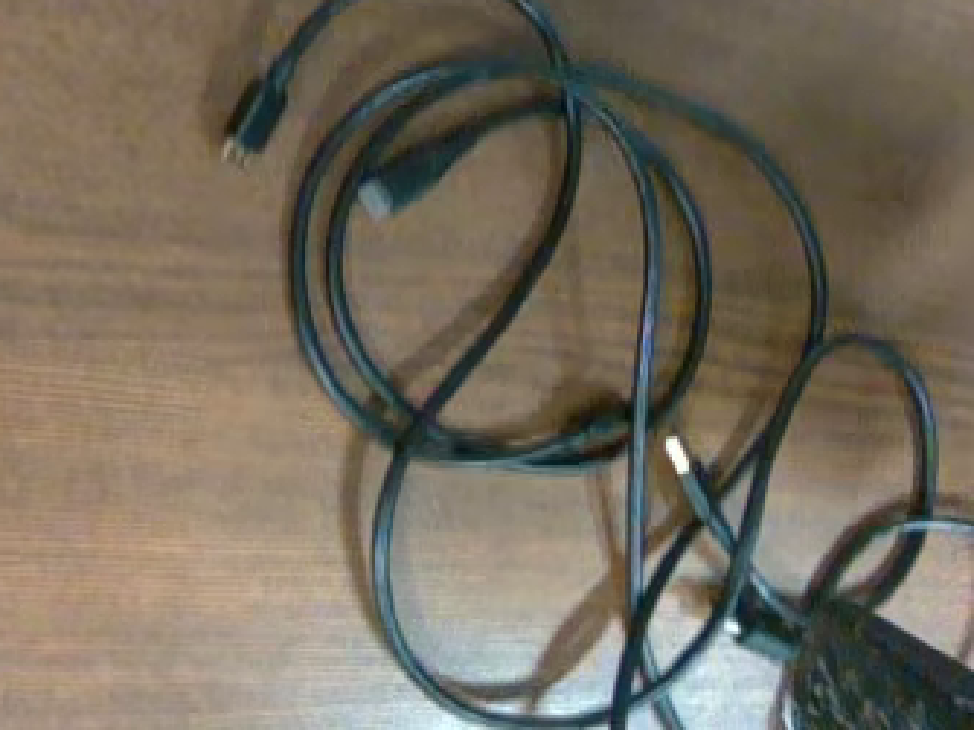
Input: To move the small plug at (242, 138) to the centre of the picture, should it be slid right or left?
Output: Right.
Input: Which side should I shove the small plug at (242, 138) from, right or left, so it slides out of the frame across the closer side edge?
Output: Right.
